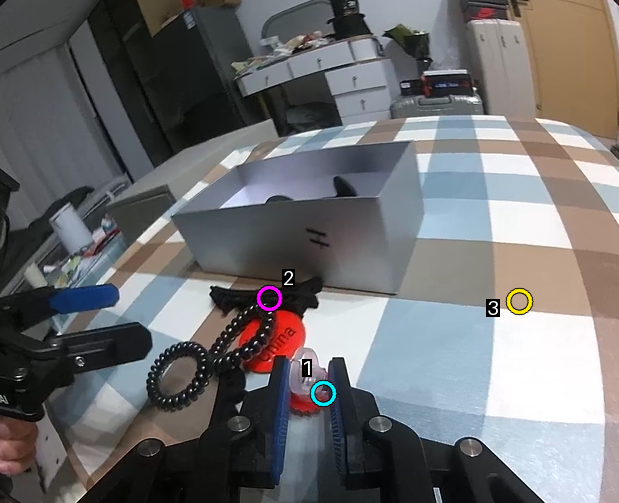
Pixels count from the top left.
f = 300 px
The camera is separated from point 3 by 135 mm.
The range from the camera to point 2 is 189 mm.
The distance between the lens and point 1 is 118 mm.
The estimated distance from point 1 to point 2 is 84 mm.
